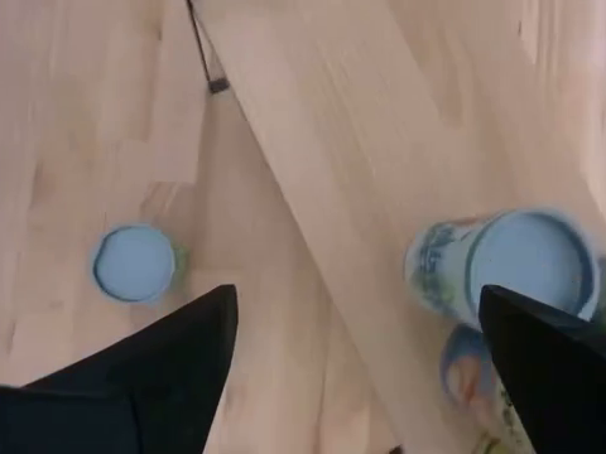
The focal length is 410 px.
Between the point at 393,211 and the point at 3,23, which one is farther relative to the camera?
the point at 3,23

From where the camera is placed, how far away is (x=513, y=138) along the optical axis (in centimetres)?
27.0

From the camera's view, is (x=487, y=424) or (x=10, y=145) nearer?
(x=487, y=424)

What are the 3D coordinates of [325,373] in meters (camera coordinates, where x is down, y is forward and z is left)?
(0.142, 0.395, -0.022)

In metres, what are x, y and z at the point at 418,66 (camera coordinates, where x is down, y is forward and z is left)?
(-0.106, 0.264, -0.076)

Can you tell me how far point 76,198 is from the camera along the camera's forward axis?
0.38 m

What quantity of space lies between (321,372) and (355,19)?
12.03 inches

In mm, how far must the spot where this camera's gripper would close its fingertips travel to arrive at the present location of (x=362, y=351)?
157

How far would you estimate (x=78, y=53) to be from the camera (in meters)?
0.39

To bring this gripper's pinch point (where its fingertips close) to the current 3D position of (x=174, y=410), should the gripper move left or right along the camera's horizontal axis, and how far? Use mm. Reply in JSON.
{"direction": "left", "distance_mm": 39}

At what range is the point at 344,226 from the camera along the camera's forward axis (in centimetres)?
25.4

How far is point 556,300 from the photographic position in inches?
7.20

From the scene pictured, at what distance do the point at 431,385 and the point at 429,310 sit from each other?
0.05 metres

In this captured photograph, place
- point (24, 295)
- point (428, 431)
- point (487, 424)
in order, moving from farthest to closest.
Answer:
point (24, 295)
point (428, 431)
point (487, 424)

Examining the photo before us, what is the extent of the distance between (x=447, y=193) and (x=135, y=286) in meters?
0.25

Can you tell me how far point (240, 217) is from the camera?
39.3cm

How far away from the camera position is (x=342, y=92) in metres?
0.26

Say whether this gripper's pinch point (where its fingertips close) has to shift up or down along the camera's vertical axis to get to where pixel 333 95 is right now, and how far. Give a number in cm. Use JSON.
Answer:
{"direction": "up", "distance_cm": 10.2}

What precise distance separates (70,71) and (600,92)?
554 millimetres

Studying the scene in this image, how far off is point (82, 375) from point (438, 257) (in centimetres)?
18.3

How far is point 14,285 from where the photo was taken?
1.210ft

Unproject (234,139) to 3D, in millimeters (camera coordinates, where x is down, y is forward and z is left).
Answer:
(-84, 397, 65)

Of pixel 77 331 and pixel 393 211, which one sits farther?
pixel 77 331

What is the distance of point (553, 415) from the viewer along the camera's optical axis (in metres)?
0.08

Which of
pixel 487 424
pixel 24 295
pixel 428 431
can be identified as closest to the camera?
pixel 487 424

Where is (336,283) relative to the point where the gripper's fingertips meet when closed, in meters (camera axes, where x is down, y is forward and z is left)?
(0.016, 0.144, -0.004)

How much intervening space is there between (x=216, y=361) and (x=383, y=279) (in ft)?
0.59
